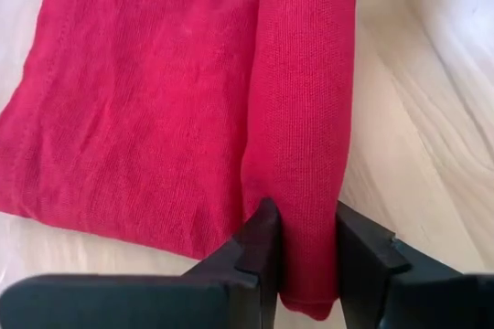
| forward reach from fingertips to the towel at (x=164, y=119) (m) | 0.030 |
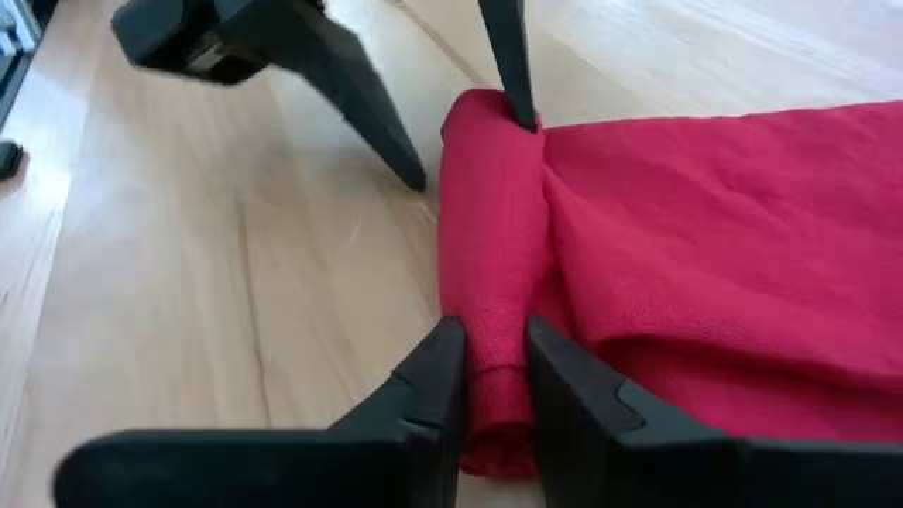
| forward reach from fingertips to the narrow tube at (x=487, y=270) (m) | 0.009 |
